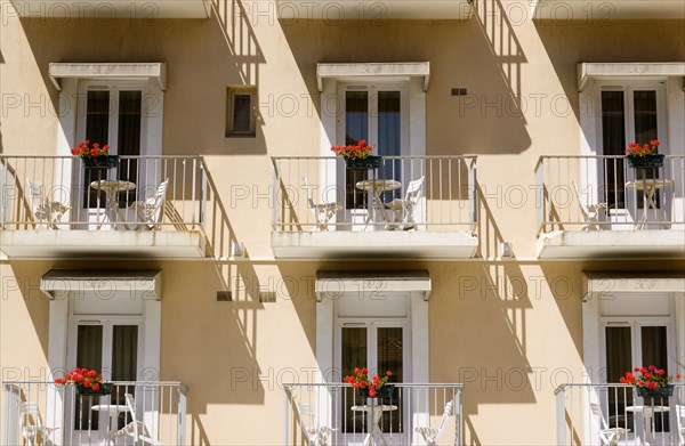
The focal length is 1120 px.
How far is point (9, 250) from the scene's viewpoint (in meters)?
14.9

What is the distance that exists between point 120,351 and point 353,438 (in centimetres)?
339

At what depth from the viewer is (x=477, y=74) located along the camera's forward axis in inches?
622

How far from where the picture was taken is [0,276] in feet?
50.2

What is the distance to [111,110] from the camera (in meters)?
15.9

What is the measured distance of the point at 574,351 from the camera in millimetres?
14969

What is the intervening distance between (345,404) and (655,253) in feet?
15.2

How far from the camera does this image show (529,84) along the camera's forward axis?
1574cm

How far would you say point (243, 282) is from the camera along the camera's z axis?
15.3 metres

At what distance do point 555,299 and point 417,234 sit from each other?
2.20 metres

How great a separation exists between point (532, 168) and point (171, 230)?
507cm

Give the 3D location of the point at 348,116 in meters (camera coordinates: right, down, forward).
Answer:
(0.09, -1.51, 15.88)

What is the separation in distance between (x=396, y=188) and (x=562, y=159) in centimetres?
236

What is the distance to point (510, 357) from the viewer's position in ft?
49.2

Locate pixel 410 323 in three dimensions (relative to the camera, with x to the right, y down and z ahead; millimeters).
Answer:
(927, 1370, 15227)

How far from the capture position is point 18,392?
14633 millimetres

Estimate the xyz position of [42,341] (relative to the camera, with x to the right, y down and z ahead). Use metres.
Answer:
(-4.05, 1.60, 15.09)

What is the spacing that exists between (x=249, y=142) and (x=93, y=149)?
2203mm
